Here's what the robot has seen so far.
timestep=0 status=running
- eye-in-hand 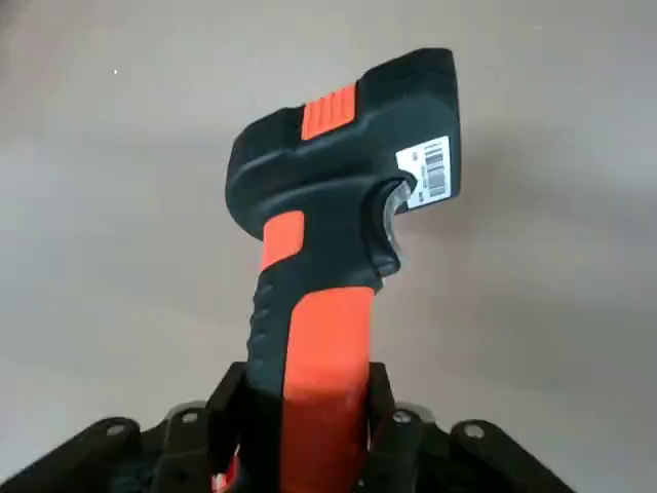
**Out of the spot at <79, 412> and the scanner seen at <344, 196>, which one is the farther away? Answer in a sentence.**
The spot at <79, 412> is the farther one.

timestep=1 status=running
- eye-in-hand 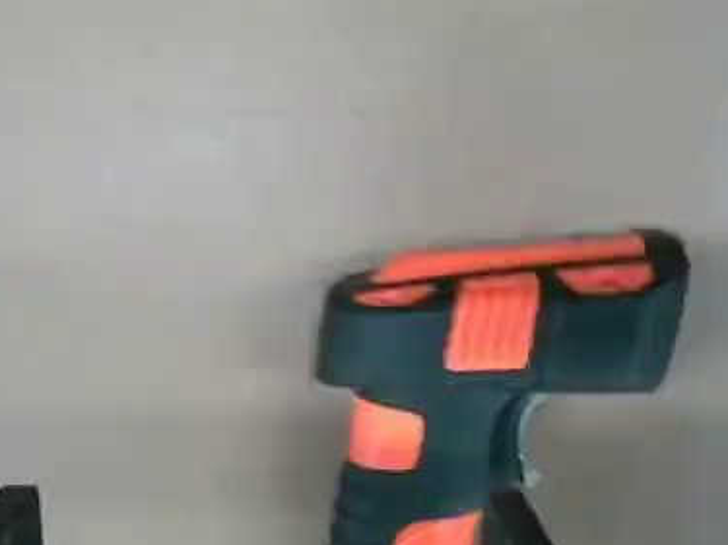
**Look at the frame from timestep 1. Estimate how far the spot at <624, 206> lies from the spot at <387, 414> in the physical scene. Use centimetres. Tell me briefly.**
About 11.0 centimetres.

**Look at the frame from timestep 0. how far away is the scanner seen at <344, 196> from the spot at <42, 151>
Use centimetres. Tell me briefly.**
Just about 39.3 centimetres.

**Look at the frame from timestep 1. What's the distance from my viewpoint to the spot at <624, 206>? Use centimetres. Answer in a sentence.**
The depth is 26.3 centimetres.

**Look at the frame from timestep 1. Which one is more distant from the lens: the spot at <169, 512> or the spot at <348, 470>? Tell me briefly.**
The spot at <169, 512>, I'd say.

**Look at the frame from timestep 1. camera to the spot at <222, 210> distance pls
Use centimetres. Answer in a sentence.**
It's about 27.4 centimetres away.

